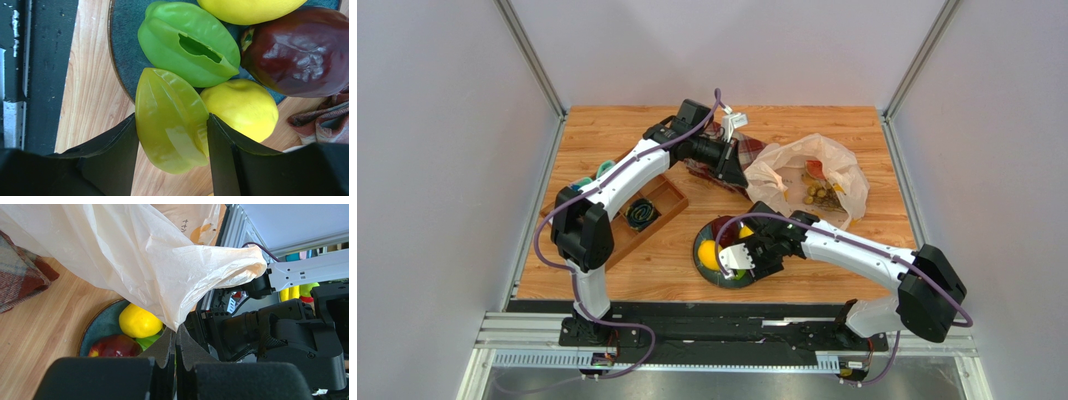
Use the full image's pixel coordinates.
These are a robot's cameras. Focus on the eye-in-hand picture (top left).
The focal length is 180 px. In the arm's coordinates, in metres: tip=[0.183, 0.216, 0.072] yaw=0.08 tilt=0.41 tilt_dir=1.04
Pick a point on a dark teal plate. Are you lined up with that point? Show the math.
Dark teal plate: pixel (123, 45)
Spot straight below the gripper: (171, 117)
Error right in the image: about -0.032 m
Error up in the image: about 0.055 m
Image right, in the arm's axes = (cos(yaw), sin(yaw)) = (cos(0.08), sin(0.08)) = (0.997, 0.080)
Image up, in the arm's axes = (-sin(yaw), cos(yaw)) = (-0.080, 0.997)
Move = error right * image right + error up * image up = -0.032 * (0.997, 0.080) + 0.055 * (-0.080, 0.997) = (-0.036, 0.052) m
Target = tip + move = (0.183, 0.216) + (-0.036, 0.052) = (0.147, 0.268) m
Distance to move = sqrt((-0.036)^2 + 0.052^2) = 0.063 m
Lined up (within 0.02 m)? 0.063 >= 0.02, so no
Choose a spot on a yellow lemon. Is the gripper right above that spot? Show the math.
Yellow lemon: pixel (250, 8)
Spot straight below the gripper: (171, 117)
Error right in the image: about 0.052 m
Error up in the image: about 0.082 m
Image right, in the arm's axes = (cos(yaw), sin(yaw)) = (cos(0.08), sin(0.08)) = (0.997, 0.080)
Image up, in the arm's axes = (-sin(yaw), cos(yaw)) = (-0.080, 0.997)
Move = error right * image right + error up * image up = 0.052 * (0.997, 0.080) + 0.082 * (-0.080, 0.997) = (0.045, 0.086) m
Target = tip + move = (0.183, 0.216) + (0.045, 0.086) = (0.228, 0.302) m
Distance to move = sqrt(0.045^2 + 0.086^2) = 0.097 m
Lined up (within 0.02 m)? 0.097 >= 0.02, so no
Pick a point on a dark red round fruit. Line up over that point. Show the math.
Dark red round fruit: pixel (303, 53)
Spot straight below the gripper: (171, 117)
Error right in the image: about 0.095 m
Error up in the image: about 0.053 m
Image right, in the arm's axes = (cos(yaw), sin(yaw)) = (cos(0.08), sin(0.08)) = (0.997, 0.080)
Image up, in the arm's axes = (-sin(yaw), cos(yaw)) = (-0.080, 0.997)
Move = error right * image right + error up * image up = 0.095 * (0.997, 0.080) + 0.053 * (-0.080, 0.997) = (0.090, 0.060) m
Target = tip + move = (0.183, 0.216) + (0.090, 0.060) = (0.273, 0.276) m
Distance to move = sqrt(0.090^2 + 0.060^2) = 0.108 m
Already lined up (within 0.02 m)? 0.108 >= 0.02, so no
